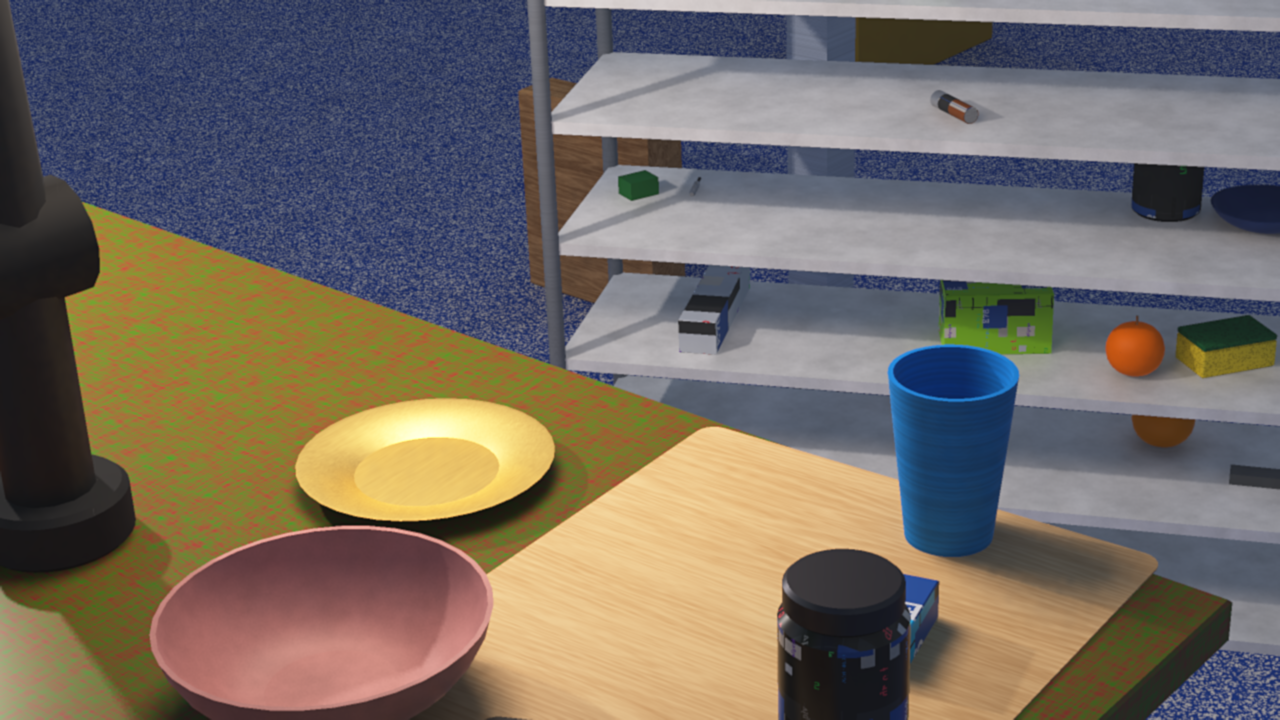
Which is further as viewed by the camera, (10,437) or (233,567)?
(10,437)

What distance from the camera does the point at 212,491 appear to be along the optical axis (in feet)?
4.311

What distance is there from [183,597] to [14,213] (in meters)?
0.236

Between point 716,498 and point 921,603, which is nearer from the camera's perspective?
point 921,603

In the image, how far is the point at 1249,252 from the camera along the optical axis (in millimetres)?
2177

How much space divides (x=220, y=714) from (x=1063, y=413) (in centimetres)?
161.4

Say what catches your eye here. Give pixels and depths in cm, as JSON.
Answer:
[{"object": "jar", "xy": [843, 638], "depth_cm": 92.8}, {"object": "cup", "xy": [951, 443], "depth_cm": 116.6}]

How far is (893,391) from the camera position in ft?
3.864

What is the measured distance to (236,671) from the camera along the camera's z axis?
1112 millimetres

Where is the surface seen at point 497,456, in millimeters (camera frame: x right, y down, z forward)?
(-91, 61, 1333)

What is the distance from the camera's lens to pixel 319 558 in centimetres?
116.0

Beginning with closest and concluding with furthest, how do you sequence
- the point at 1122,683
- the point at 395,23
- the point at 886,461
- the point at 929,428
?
the point at 1122,683, the point at 929,428, the point at 886,461, the point at 395,23

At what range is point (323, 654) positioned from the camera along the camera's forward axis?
1132mm

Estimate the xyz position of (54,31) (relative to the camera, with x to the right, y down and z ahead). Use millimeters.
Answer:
(-1298, -728, 4646)

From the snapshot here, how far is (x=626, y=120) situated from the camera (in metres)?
2.207

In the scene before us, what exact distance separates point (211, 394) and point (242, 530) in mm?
197

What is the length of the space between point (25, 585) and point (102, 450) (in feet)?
0.549

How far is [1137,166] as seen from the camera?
88.93 inches
